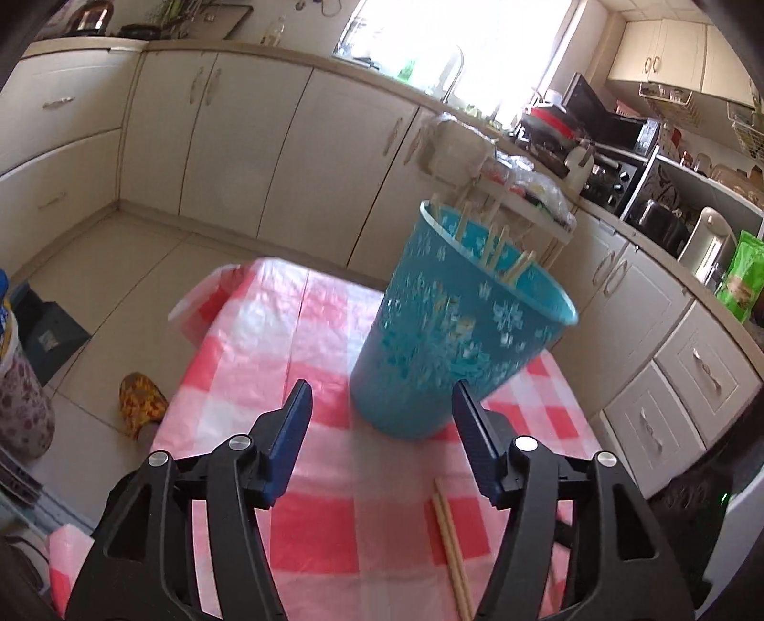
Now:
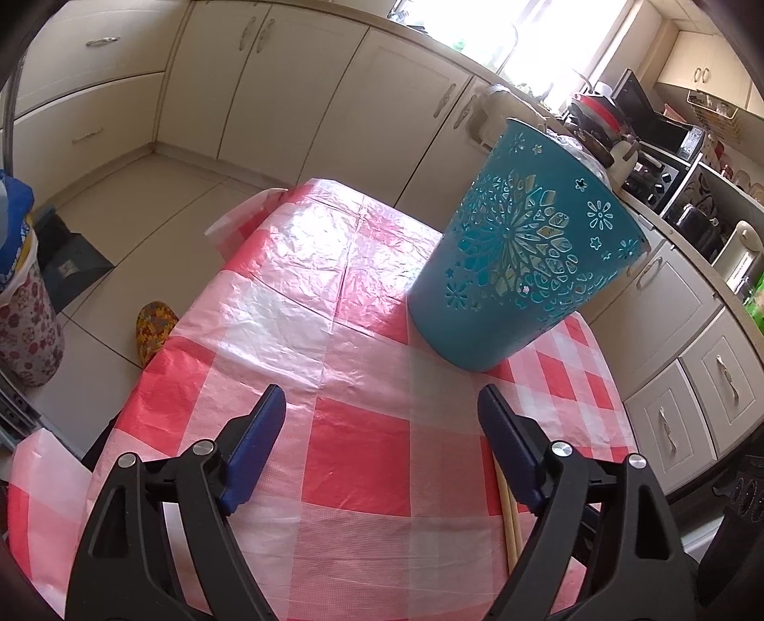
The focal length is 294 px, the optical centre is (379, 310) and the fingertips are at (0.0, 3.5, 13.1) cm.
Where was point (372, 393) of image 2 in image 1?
[319, 479]
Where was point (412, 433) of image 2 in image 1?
[356, 508]
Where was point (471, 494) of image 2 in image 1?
[414, 551]
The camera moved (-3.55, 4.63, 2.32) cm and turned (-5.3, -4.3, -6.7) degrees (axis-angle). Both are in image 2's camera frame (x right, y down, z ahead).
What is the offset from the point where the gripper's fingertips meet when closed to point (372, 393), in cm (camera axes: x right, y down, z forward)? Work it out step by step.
Same point in image 1: (319, 479)
Lens distortion: too large to triangulate
Depth: about 16.1 cm
Right of the camera: about -0.4 cm
Down from the camera: about 4.7 cm
From the fingertips = (right, down, depth) - fingertips = (-0.4, 4.7, 16.1) - (0.0, 3.5, 13.1) = (-0.4, 1.2, 3.0) cm
Would the fingertips close on that exact spot? no
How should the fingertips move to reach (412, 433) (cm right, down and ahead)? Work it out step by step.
Same point in image 1: (356, 508)
Lens distortion: too large to triangulate
Depth: about 15.5 cm
Right of the camera: about 1.8 cm
Down from the camera: about 7.0 cm
From the fingertips = (right, down, depth) - fingertips = (1.8, 7.0, 15.5) - (0.0, 3.5, 13.1) = (1.8, 3.5, 2.4) cm
Would the fingertips close on that exact spot? no
